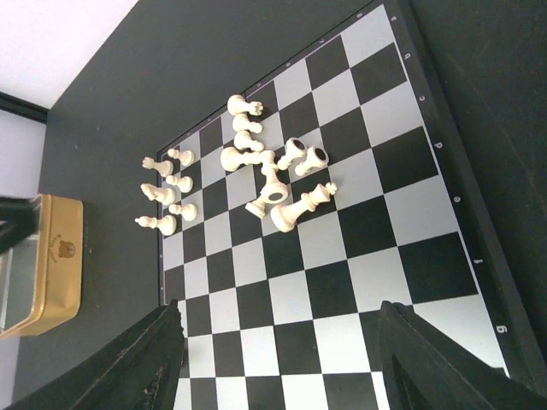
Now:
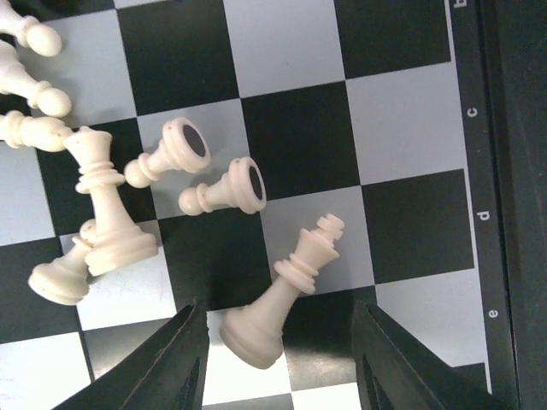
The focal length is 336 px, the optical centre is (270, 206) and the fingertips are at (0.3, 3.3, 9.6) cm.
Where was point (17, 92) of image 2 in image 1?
[248, 145]
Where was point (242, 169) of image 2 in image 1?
[312, 148]
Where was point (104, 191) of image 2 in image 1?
[270, 171]
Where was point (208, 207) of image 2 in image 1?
[307, 170]
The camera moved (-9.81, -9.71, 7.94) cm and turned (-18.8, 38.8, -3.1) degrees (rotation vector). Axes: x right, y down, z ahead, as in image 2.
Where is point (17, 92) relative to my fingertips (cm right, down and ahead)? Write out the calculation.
In image 1: (248, 145)
Lens distortion: small
With the camera's turn undone = (248, 145) rotated by (18.8, -38.8, 3.1) degrees = (-61, -49)
Disparity in y = -49 - 92 = -141 px
Pixels from centre = -49 - 206 = -255 px
Depth = (focal length * move down - pixels from centre * move ahead) / disparity = (336 * (-9.71) - (-255) * 7.94) / (-141) = (-3262.56 - (-2024.7)) / (-141) = -1237.86 / (-141) = 8.8 cm
Right of the camera = (x - centre x) * depth / focal length = (17 - 270) * 8.8 / 336 = -6.6 cm
Down from the camera = (y - centre y) * depth / focal length = (92 - 206) * 8.8 / 336 = -3.0 cm
From the fingertips = (right, down, depth) - fingertips = (-6.6, -3.0, 8.8) - (0.3, 3.3, 9.6) = (-6.9, -6.3, -0.8) cm
If I closed now, would that point be between the fingertips? no
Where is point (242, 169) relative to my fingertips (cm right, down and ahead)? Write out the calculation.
In image 1: (312, 148)
Lens distortion: small
With the camera's turn undone = (312, 148) rotated by (18.8, -38.8, 3.1) degrees = (57, -9)
Disparity in x = 57 - 242 = -185 px
Pixels from centre = 57 - 270 = -213 px
Depth = (focal length * move right - pixels from centre * move ahead) / disparity = (336 * (-9.81) - (-213) * 7.94) / (-185) = (-3296.16 - (-1691.22)) / (-185) = -1604.94 / (-185) = 8.7 cm
Right of the camera = (x - centre x) * depth / focal length = (242 - 270) * 8.7 / 336 = -0.7 cm
Down from the camera = (y - centre y) * depth / focal length = (169 - 206) * 8.7 / 336 = -1.0 cm
From the fingertips = (right, down, depth) - fingertips = (-0.7, -1.0, 8.7) - (0.3, 3.3, 9.6) = (-1.0, -4.3, -0.9) cm
If I closed now, would that point be between the fingertips? no
